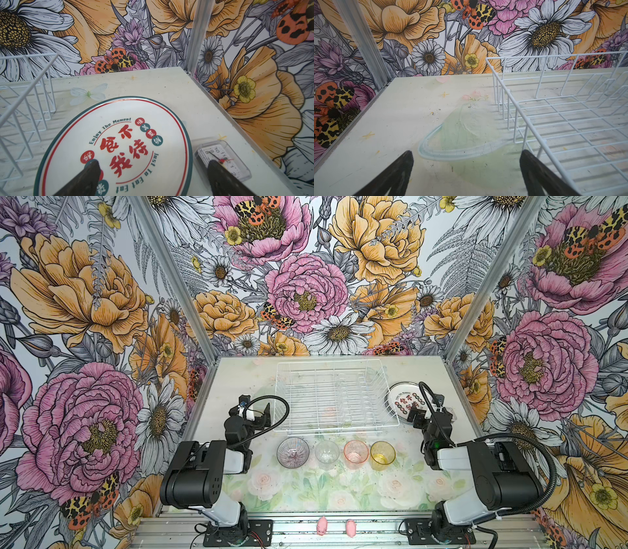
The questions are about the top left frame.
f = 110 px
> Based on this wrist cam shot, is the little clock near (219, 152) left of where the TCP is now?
no
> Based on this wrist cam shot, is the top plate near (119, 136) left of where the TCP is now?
yes
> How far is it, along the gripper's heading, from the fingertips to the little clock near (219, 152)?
That'd be 6.3 centimeters.
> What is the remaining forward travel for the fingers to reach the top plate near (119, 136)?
I'd say 8.3 centimeters.
